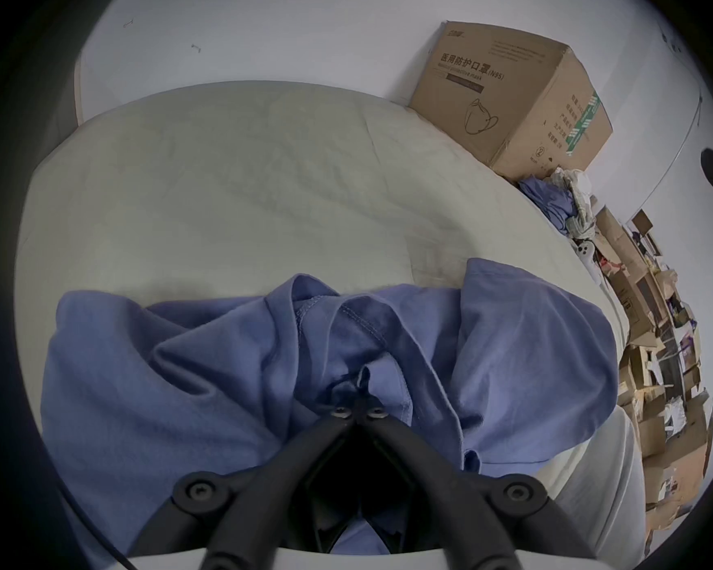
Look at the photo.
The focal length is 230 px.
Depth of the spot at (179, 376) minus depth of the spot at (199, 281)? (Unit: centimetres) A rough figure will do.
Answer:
-4 centimeters
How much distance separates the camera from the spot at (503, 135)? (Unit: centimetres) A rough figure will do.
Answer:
47 centimeters
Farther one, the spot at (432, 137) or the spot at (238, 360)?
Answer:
The spot at (432, 137)
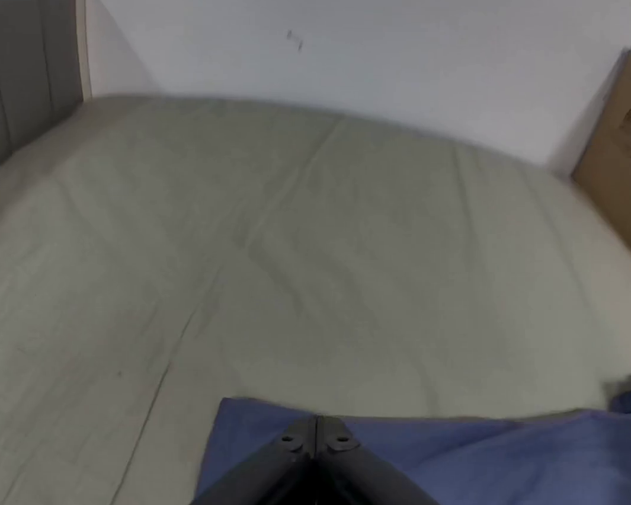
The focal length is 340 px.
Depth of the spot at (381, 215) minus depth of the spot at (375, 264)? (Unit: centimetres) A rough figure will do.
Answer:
8 centimeters
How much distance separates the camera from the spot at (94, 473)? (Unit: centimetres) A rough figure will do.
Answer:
17 centimeters
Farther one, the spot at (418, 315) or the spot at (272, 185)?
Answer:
The spot at (272, 185)
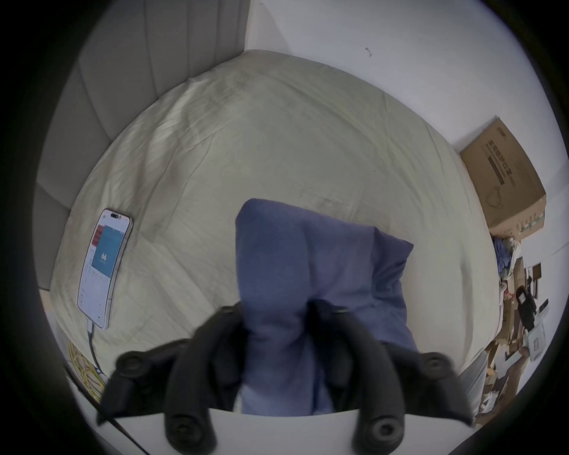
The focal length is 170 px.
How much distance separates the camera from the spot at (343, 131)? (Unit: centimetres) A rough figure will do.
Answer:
30 centimeters
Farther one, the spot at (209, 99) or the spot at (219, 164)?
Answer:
The spot at (209, 99)
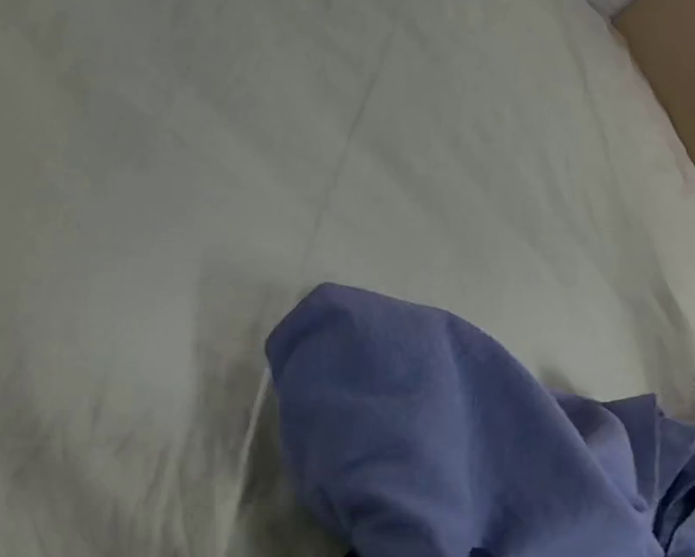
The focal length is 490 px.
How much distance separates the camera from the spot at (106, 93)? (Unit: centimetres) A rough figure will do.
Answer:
15 centimeters
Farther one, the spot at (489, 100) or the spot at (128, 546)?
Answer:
The spot at (489, 100)
